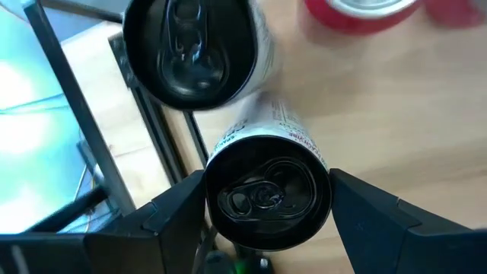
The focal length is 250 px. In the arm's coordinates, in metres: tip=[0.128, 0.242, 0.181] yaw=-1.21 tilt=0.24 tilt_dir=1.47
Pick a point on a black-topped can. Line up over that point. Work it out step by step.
Black-topped can: at (269, 187)
Where the gripper would land: (267, 182)
Error right in the picture ≈ 0.002 m
Error up in the picture ≈ 0.002 m
Picture right, in the arm's axes = (cos(yaw), sin(yaw)) = (cos(-1.21), sin(-1.21)) = (0.353, -0.936)
Picture up, in the arm's axes = (-sin(yaw), cos(yaw)) = (0.936, 0.353)
Move = error right × picture right + error up × picture up = 0.002 × (0.353, -0.936) + 0.002 × (0.936, 0.353) = (0.003, -0.001) m
Target = tip + move = (0.128, 0.242) + (0.003, -0.001) = (0.131, 0.241) m
Distance to move = √(0.003² + (-0.001)²) = 0.003 m
Already lined up (within 0.02 m)? 0.003 < 0.02, so yes
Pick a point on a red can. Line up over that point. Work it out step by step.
Red can: at (359, 17)
Where the gripper would land: (267, 182)
Error right in the picture ≈ 0.036 m
Error up in the picture ≈ 0.071 m
Picture right, in the arm's axes = (cos(yaw), sin(yaw)) = (cos(-1.21), sin(-1.21)) = (0.353, -0.936)
Picture up, in the arm's axes = (-sin(yaw), cos(yaw)) = (0.936, 0.353)
Move = error right × picture right + error up × picture up = 0.036 × (0.353, -0.936) + 0.071 × (0.936, 0.353) = (0.079, -0.009) m
Target = tip + move = (0.128, 0.242) + (0.079, -0.009) = (0.207, 0.233) m
Distance to move = √(0.079² + (-0.009)²) = 0.080 m
Already lined up (within 0.02 m)? 0.080 ≥ 0.02, so no
